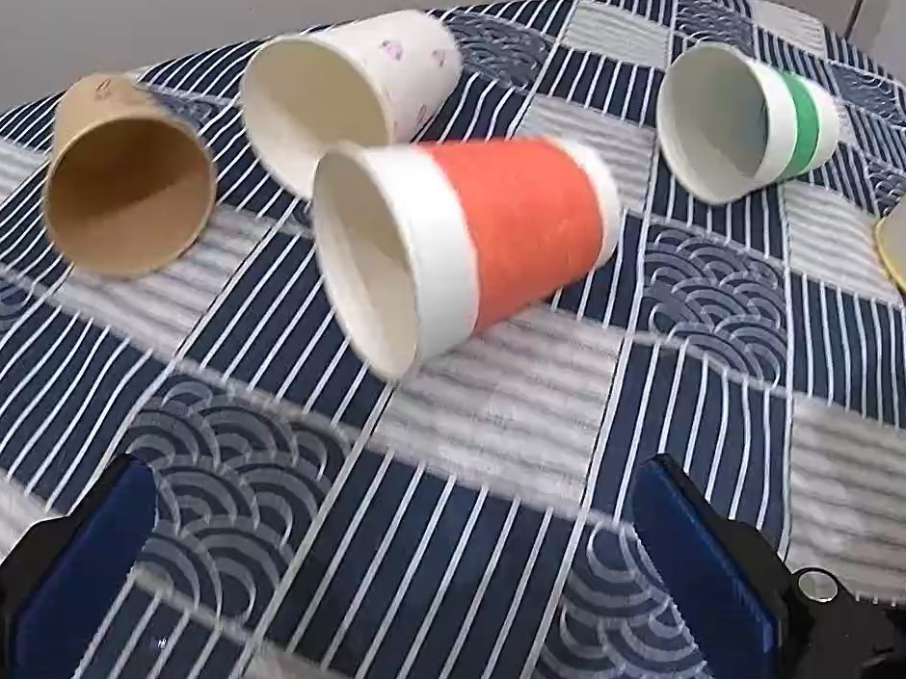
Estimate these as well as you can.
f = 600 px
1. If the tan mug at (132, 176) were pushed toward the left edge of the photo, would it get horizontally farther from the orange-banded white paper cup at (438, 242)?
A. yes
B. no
A. yes
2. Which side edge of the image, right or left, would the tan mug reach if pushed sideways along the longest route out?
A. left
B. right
B. right
